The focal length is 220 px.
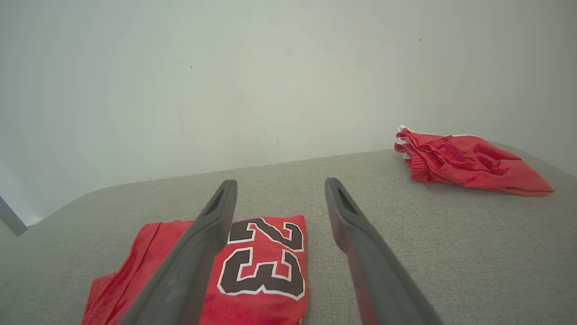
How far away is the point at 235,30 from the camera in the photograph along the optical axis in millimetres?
531

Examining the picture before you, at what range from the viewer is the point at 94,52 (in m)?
0.589

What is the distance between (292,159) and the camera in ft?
2.192

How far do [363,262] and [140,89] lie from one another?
30.01 inches

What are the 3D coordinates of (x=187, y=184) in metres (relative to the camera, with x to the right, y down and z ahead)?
(-0.212, 0.010, 0.475)

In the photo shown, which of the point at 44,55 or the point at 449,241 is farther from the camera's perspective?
the point at 44,55

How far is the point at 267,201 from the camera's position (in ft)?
1.152

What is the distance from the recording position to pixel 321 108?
0.592m

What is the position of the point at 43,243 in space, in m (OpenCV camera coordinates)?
(-0.446, 0.117, 0.385)

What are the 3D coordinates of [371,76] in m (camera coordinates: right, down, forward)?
(0.213, -0.259, 0.543)

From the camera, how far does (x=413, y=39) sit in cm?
49.6

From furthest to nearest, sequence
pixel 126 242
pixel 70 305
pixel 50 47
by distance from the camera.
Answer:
pixel 50 47 → pixel 126 242 → pixel 70 305

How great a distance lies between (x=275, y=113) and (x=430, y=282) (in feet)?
1.727

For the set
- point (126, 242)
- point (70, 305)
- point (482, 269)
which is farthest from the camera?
point (126, 242)

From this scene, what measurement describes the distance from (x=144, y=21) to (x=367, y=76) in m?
0.580

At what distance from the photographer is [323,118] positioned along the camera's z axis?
60.4 cm

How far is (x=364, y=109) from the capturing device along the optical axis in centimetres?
58.1

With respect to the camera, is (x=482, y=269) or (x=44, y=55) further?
(x=44, y=55)

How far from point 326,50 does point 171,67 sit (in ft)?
1.348

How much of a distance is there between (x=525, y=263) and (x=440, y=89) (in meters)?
0.490

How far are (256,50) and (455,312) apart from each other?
0.610 m

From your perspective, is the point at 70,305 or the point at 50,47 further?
the point at 50,47

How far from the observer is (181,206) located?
1.273ft
